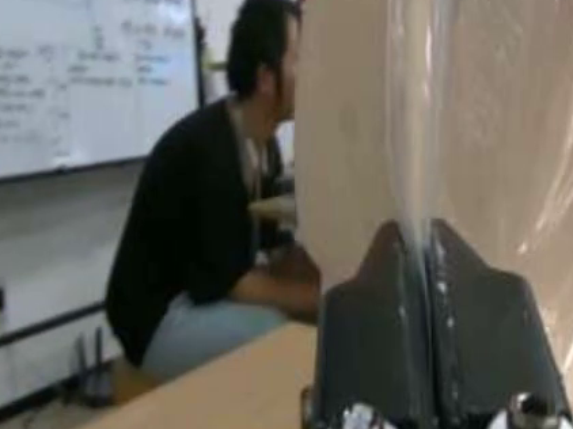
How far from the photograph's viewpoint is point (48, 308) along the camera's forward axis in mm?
2834

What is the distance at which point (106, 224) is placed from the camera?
299.7cm

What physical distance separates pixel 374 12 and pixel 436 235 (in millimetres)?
46

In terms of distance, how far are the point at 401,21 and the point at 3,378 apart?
9.377ft

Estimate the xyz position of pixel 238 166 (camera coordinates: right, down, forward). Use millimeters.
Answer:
(-125, -98, 1819)

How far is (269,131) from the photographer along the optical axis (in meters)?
1.85

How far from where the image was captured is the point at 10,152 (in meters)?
2.48

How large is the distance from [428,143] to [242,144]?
5.597ft

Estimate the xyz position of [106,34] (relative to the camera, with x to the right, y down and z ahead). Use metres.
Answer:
(-0.715, -0.544, 2.755)

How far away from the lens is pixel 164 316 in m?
1.83

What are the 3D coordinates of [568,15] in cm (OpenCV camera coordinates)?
(9.2, -4.9, 20.6)

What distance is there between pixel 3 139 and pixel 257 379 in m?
1.95

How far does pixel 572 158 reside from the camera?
20.0cm

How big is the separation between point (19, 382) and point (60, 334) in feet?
0.70

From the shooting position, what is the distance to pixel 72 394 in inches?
114.65

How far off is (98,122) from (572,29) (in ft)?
8.81

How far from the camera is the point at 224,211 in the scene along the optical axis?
1783 millimetres

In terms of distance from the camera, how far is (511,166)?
202 millimetres
